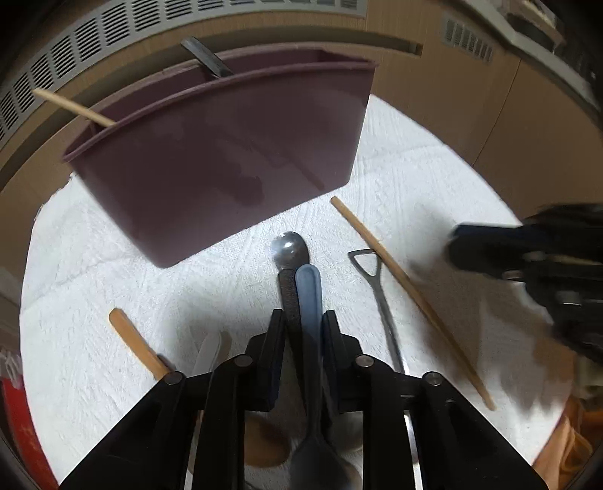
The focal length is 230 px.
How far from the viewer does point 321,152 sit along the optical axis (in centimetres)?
14.8

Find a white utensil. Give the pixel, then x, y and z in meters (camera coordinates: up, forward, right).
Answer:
(207, 357), at (-0.060, 0.117, -0.055)

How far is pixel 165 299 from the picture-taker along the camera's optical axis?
138 millimetres

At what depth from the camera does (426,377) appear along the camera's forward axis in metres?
0.064

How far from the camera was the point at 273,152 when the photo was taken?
127 millimetres

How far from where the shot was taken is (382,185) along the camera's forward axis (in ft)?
0.640

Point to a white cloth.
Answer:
[94,271]

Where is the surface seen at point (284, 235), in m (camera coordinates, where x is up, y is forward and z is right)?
(0.014, 0.165, -0.013)

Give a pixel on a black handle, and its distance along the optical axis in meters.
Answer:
[289,297], 0.135 meters

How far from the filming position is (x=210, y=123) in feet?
0.299

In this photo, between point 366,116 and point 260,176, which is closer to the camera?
point 260,176

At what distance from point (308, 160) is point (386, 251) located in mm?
84

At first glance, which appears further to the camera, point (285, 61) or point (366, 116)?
point (366, 116)

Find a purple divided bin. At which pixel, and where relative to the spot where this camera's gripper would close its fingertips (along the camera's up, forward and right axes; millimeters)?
[225,150], offset (90, -22, -40)

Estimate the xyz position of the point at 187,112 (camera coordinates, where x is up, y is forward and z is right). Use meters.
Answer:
(0.064, 0.079, -0.051)

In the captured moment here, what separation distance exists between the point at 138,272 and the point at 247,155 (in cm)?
12.1

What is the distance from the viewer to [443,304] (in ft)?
0.458

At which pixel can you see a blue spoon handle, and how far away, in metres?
(310, 297), 0.126 metres

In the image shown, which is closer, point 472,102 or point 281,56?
point 281,56

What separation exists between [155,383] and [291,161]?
0.169 metres

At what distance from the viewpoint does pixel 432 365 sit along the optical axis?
119 millimetres

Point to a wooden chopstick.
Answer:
[71,107]

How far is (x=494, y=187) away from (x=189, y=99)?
35.65 inches
